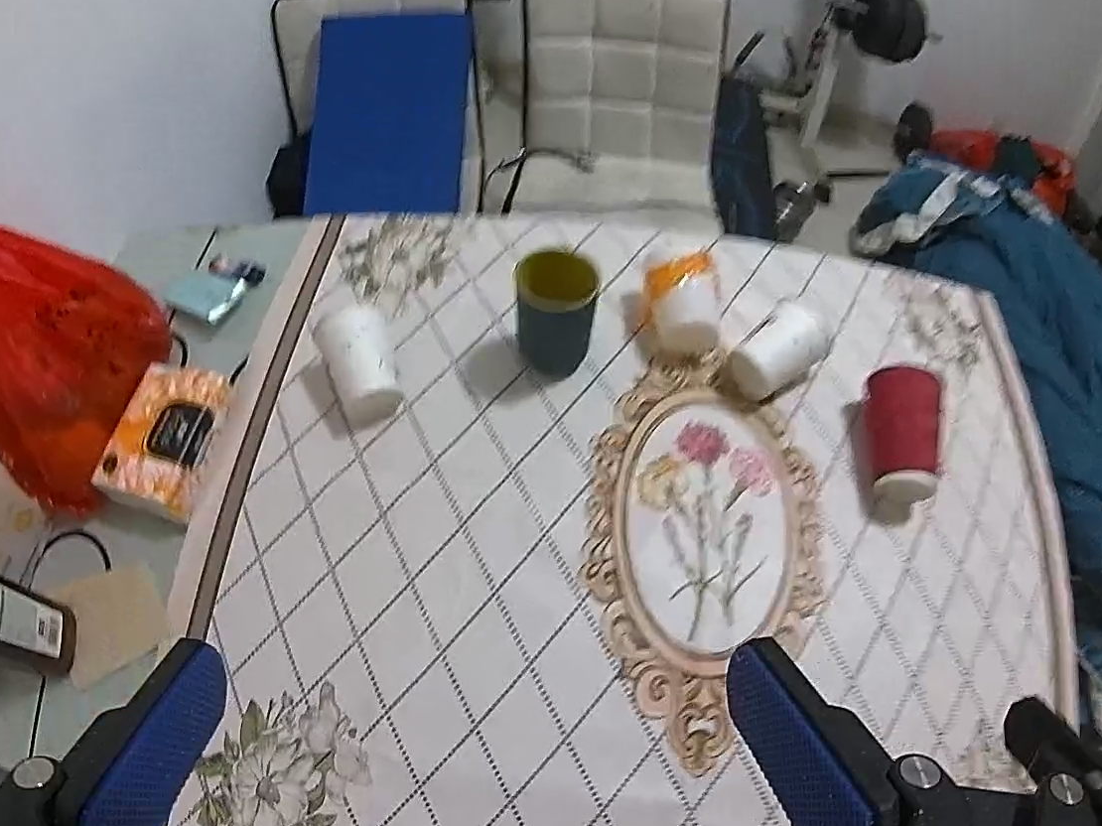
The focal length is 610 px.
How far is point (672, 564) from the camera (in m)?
0.469
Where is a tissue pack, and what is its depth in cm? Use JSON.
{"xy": [164, 440], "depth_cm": 49.3}
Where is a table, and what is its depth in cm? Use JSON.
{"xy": [471, 583], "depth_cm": 47.5}
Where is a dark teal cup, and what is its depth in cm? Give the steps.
Position in the image: (556, 309)
Endpoints: (517, 315), (595, 312)
Span in the image = sqrt((595 - 517)**2 + (315 - 312)**2) = 78 px
Actual span ~ 6.4 cm
Depth = focal length * actual span / span in the image = 610 * 6.4 / 78 = 50.1 cm
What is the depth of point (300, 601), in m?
0.476
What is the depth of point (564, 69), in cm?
101.7
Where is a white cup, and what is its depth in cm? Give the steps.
Position in the image: (354, 356)
Endpoints: (340, 309), (383, 419)
Span in the image = sqrt((383 - 340)**2 + (419 - 309)**2) = 118 px
Actual span ~ 10.5 cm
Depth = focal length * actual span / span in the image = 610 * 10.5 / 118 = 54.3 cm
